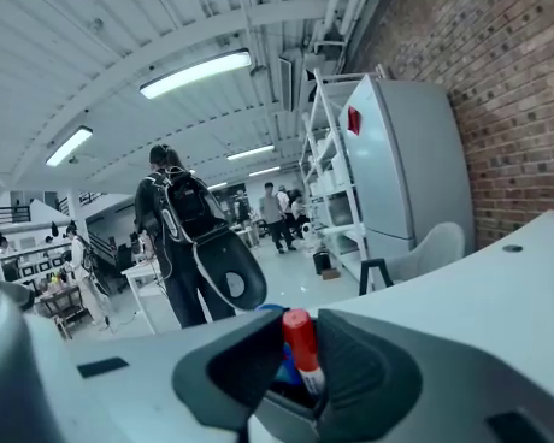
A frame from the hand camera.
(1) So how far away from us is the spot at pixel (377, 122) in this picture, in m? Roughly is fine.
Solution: I'd estimate 0.75 m.
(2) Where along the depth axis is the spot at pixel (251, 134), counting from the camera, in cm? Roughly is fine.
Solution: The spot at pixel (251, 134) sits about 397 cm away.
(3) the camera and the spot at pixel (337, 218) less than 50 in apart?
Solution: no
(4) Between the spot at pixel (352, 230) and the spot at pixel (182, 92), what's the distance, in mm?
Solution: My estimate is 2880 mm.
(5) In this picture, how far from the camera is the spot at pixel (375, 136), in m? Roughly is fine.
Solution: 0.81 m from the camera.
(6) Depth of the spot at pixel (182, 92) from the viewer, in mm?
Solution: The camera is 2176 mm from the spot at pixel (182, 92).
